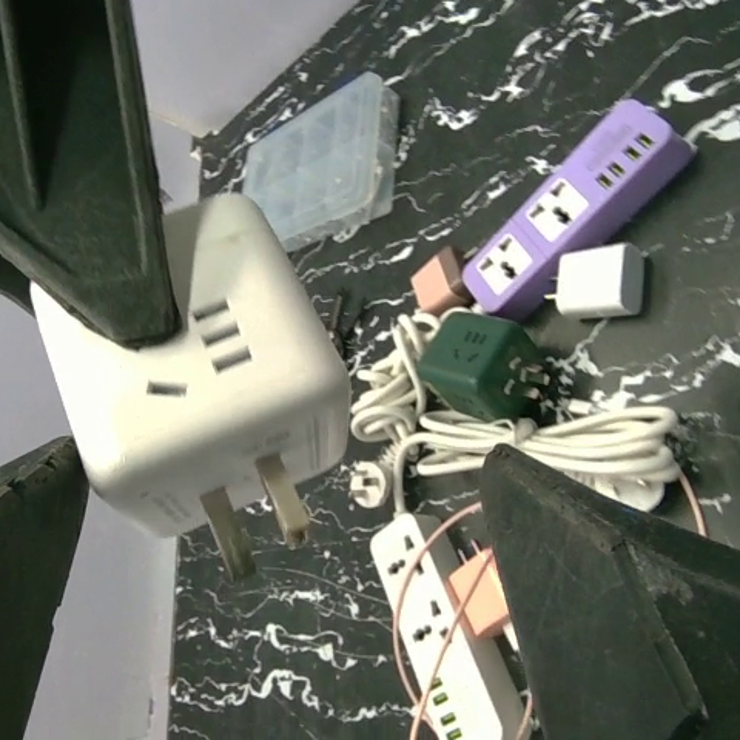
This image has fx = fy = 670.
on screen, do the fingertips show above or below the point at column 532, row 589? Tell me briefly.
The fingertips appear above the point at column 532, row 589 in the picture.

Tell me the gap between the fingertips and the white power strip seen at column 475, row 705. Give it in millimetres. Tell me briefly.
The white power strip seen at column 475, row 705 is 338 mm away.

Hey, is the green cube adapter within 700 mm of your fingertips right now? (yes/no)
yes

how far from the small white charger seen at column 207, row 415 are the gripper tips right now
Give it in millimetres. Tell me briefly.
roughly 25 mm

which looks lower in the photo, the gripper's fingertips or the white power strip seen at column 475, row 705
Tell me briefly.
In the photo, the white power strip seen at column 475, row 705 appears lower than the gripper's fingertips.

